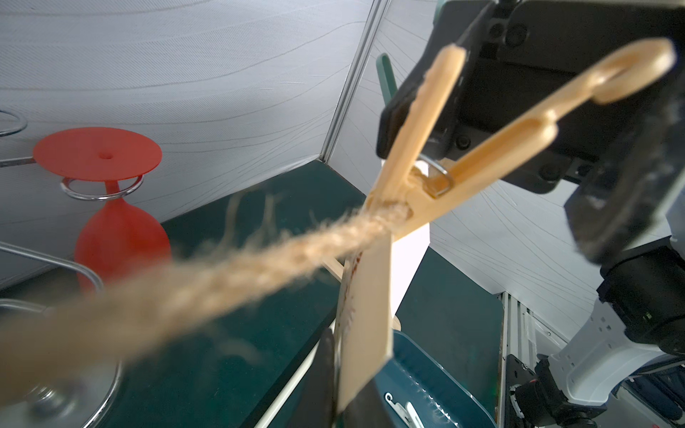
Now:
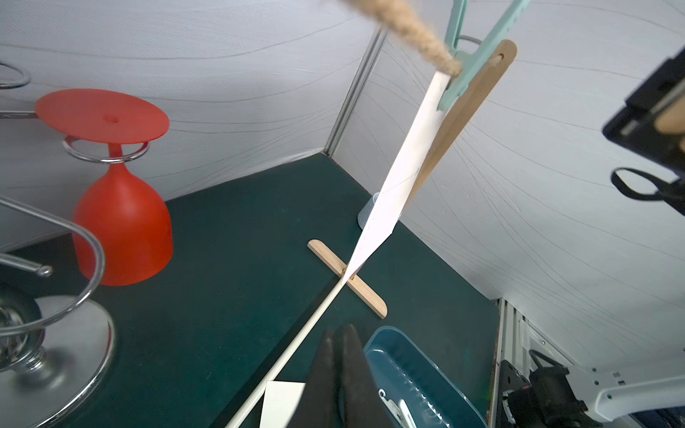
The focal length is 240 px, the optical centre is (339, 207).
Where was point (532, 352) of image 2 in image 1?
[537, 344]
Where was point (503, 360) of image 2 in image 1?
[509, 354]
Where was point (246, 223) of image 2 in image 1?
[246, 237]
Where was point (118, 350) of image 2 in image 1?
[127, 373]
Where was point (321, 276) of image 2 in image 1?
[323, 284]
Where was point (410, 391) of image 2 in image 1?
[417, 393]
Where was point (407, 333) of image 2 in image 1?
[412, 335]
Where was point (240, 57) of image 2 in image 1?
[230, 76]
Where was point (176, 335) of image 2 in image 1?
[182, 354]
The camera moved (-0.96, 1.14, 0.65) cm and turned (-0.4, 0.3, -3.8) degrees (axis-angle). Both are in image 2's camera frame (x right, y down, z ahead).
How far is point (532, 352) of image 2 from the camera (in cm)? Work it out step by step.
Same point in image 1: (537, 344)
Lens distortion: small, but non-square pixels can throw off triangulation
Estimated depth ≈ 61.8 cm
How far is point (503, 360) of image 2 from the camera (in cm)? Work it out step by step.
Same point in image 1: (509, 354)
Lens distortion: small, but non-square pixels can throw off triangulation
Estimated depth ≈ 56.3 cm
